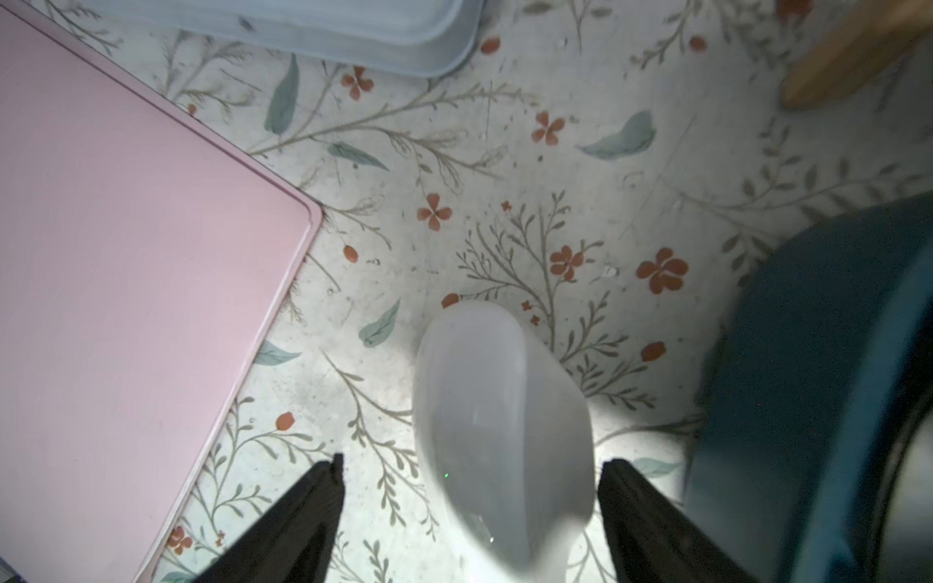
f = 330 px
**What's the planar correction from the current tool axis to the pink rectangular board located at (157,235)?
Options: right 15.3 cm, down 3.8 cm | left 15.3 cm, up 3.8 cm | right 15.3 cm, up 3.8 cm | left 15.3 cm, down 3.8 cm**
left 15.3 cm, up 3.8 cm

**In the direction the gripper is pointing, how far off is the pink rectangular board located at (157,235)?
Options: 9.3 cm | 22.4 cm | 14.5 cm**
9.3 cm

